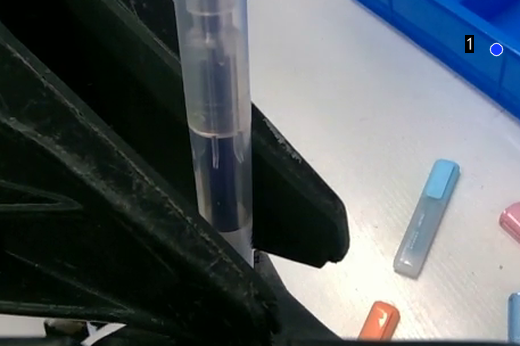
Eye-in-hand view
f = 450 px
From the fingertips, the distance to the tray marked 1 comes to 0.364 m.
